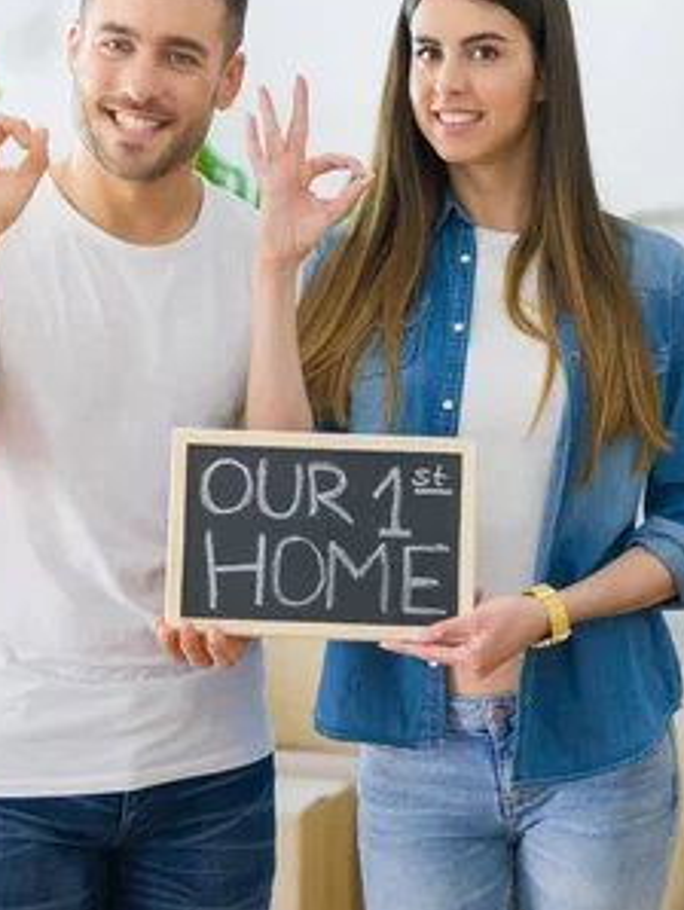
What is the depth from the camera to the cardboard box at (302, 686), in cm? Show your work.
Edges: (292, 638), (316, 751)
True size across the line of sight ≈ 21.9 cm
Size in the image = √((316 - 292)² + (751 - 638)²) = 116 px
Focal length ≈ 2440 px
Depth = focal length · true size / size in the image = 2440 · 21.9 / 116 = 460.7 cm
